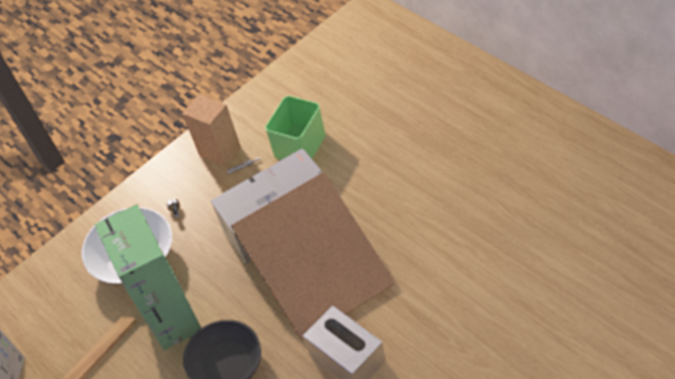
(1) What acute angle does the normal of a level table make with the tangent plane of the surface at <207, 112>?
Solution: 89°
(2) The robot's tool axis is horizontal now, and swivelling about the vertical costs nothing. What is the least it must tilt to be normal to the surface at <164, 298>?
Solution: 0°
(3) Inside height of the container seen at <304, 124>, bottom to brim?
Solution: 57 mm
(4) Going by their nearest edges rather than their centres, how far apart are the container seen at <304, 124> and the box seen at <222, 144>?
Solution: 50 mm
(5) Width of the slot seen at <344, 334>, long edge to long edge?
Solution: 17 mm
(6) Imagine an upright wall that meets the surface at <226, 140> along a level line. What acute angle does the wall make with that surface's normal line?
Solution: 90°
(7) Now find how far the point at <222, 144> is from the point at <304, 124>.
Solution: 127 mm
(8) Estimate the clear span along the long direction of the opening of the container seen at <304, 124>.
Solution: 65 mm
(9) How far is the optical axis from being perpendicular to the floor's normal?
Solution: 51°
